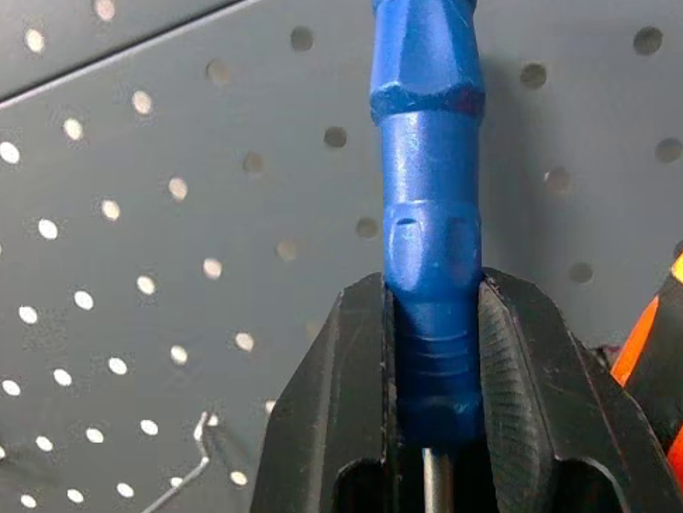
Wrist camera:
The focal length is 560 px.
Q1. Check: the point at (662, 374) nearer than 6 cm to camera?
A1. no

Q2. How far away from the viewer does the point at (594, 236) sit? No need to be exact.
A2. approx. 14 cm

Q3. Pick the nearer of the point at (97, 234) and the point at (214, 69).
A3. the point at (214, 69)

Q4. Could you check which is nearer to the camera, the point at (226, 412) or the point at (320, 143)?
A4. the point at (320, 143)

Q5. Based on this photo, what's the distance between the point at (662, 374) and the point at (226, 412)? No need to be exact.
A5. approx. 14 cm

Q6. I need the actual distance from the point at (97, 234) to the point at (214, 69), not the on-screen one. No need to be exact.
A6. approx. 7 cm

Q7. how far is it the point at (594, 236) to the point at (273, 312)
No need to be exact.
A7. approx. 9 cm

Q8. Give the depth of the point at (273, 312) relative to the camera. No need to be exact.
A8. approx. 17 cm

